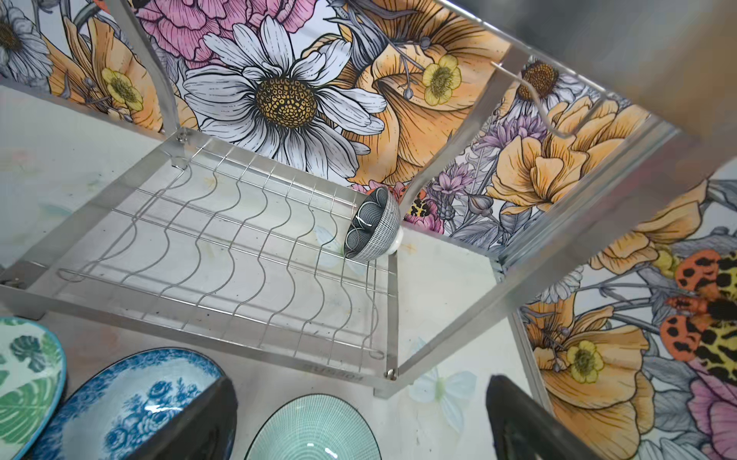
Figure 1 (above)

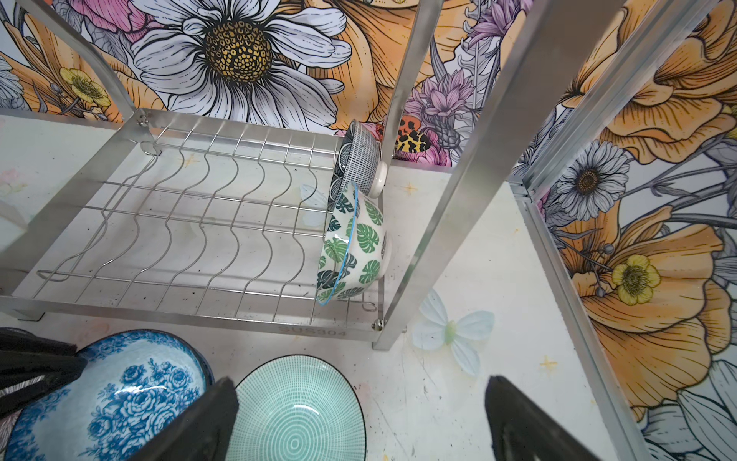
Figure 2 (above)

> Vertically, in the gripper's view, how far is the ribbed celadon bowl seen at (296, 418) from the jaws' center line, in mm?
down: 142 mm
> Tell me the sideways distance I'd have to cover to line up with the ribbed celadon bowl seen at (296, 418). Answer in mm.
left: 54 mm
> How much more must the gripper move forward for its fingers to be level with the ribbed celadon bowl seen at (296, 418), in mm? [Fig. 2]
76 mm
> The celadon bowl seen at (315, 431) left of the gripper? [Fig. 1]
yep
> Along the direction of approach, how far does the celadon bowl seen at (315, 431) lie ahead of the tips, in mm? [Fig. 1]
79 mm
